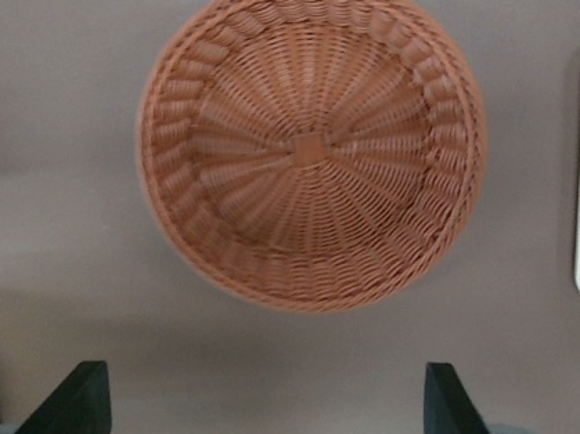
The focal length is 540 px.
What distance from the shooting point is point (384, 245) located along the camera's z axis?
1.670 ft

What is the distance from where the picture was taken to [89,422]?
13.9cm

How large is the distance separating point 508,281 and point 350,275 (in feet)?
0.552

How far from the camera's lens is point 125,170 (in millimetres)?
518

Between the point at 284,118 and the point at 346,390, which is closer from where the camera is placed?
the point at 284,118

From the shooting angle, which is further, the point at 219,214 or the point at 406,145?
the point at 219,214

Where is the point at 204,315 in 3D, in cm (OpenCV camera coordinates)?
(-8.9, 10.3, 56.9)

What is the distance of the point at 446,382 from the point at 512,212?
1.391 feet

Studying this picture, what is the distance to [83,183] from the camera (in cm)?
52.4

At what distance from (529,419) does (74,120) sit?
57.4 centimetres

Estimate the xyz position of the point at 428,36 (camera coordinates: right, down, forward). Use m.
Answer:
(0.107, -0.140, 0.407)

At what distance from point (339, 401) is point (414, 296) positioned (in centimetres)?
15.1

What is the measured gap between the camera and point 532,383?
22.82 inches

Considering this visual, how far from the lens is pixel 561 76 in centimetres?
46.8

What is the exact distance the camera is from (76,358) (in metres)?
0.594

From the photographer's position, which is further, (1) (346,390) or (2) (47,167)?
(1) (346,390)

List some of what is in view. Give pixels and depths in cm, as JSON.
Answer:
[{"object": "basket", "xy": [310, 144], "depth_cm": 48.9}]

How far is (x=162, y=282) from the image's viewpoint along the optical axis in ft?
1.831
